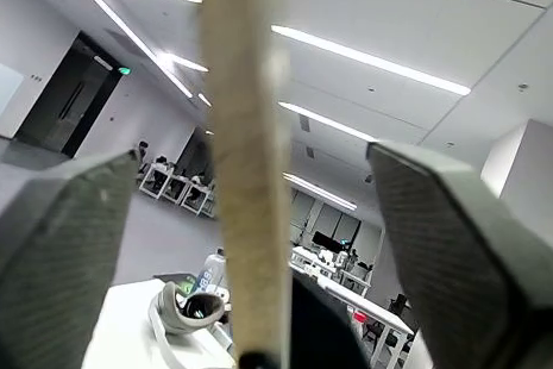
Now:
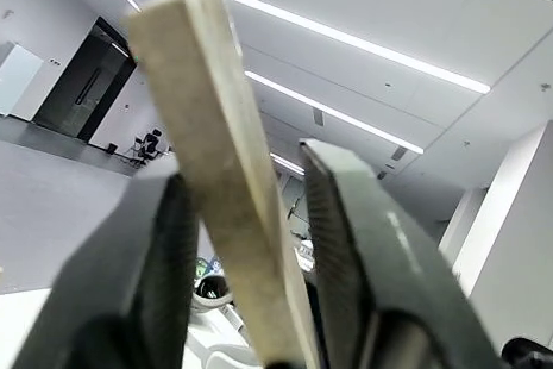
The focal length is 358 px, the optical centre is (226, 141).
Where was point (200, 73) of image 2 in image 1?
moved
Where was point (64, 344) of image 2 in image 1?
on the gripper
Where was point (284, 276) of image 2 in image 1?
moved
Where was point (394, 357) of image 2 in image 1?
on the gripper
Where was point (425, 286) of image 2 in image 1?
on the gripper
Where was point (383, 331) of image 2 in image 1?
on the gripper
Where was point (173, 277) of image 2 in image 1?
on the gripper
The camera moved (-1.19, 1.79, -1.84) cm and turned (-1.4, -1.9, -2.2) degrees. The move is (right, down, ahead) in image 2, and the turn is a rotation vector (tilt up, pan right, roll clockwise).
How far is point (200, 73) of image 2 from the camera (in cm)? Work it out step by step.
Same point in image 1: it moved, so can't triangulate
Estimated depth ≈ 7.2 cm
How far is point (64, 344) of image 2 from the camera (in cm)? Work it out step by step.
Same point in image 1: it moves with the camera, so can't triangulate
Estimated depth ≈ 5.0 cm
